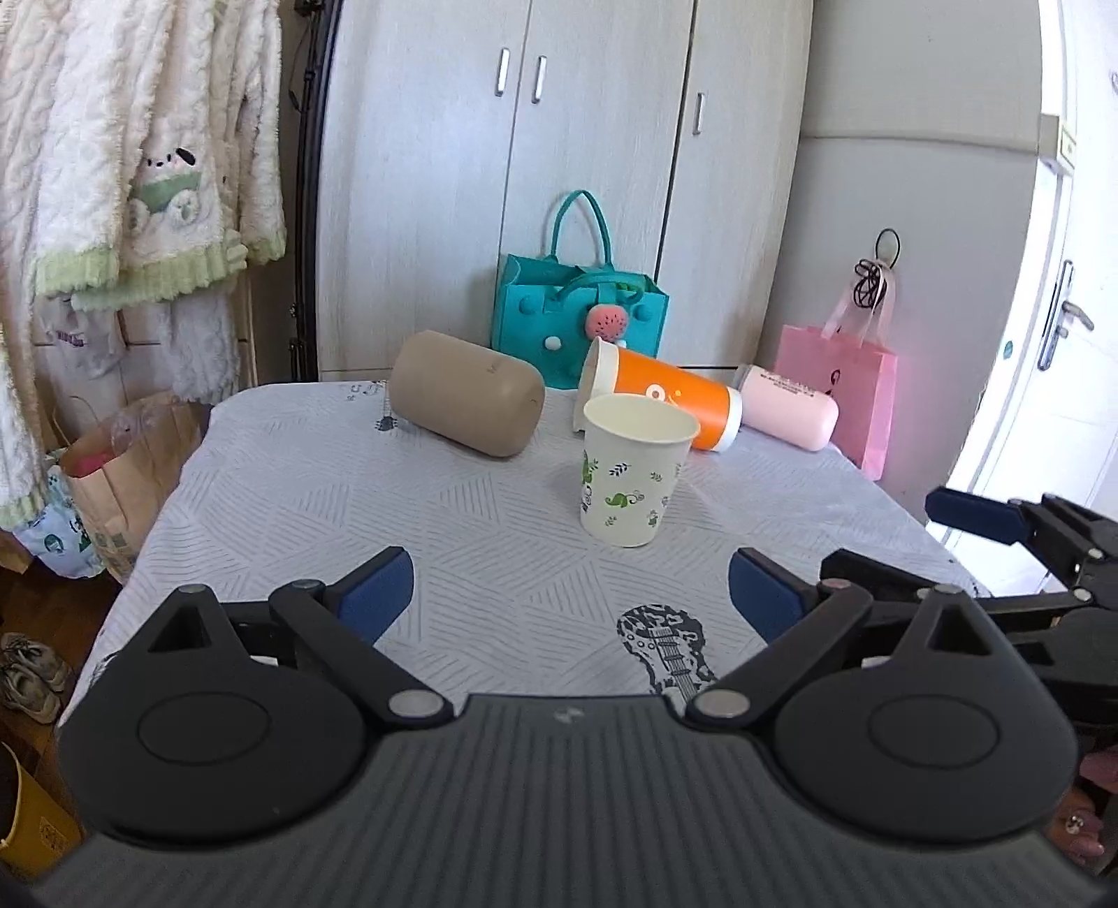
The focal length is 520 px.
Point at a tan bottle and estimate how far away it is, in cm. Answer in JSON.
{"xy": [475, 395], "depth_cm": 36.4}
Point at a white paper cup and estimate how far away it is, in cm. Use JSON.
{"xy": [634, 487], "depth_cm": 29.7}
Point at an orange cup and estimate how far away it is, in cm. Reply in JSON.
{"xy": [611, 370], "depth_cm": 40.4}
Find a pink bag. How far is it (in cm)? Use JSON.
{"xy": [856, 370], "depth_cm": 88.3}
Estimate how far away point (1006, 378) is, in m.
0.66
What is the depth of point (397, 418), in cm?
42.3
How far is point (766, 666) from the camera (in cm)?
6.6
